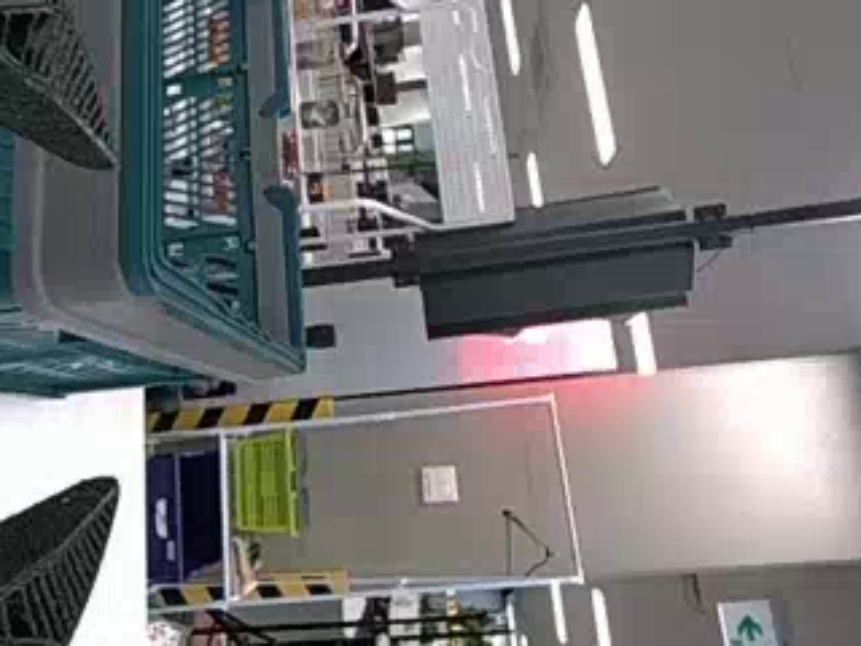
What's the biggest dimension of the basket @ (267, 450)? 0.30 m
